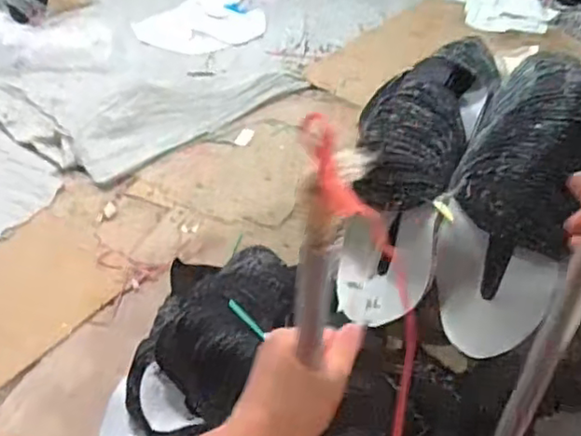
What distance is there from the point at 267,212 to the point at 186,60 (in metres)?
0.82

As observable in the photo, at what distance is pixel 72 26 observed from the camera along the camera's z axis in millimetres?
2221

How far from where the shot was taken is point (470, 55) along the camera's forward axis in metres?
0.98

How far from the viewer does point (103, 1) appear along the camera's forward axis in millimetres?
2476

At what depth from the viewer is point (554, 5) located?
2.34 meters

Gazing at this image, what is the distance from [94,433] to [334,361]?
860mm

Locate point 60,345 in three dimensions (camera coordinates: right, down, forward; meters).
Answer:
(-0.465, 0.257, 1.302)

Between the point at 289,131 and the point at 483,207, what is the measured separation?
1.00 m

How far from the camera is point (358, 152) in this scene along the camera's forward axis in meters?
1.01

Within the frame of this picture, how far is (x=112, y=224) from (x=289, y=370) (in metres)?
1.22

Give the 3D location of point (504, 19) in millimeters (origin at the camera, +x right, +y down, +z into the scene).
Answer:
(822, -763, 2368)

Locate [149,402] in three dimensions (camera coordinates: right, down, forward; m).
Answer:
(-0.242, 0.319, 1.103)

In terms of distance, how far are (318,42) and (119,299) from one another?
4.195ft

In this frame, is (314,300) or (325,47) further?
(325,47)

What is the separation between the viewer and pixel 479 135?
0.92 m

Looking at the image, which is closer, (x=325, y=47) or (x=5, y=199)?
(x=5, y=199)

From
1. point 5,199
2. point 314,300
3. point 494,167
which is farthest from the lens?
point 5,199

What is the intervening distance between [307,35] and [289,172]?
800mm

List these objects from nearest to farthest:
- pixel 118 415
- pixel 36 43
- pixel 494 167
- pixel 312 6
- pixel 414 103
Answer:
pixel 494 167
pixel 414 103
pixel 118 415
pixel 36 43
pixel 312 6

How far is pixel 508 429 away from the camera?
20.30 inches

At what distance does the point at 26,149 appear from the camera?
1.74 meters

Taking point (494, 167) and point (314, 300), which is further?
point (494, 167)

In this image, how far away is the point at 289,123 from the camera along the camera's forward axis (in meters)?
1.86
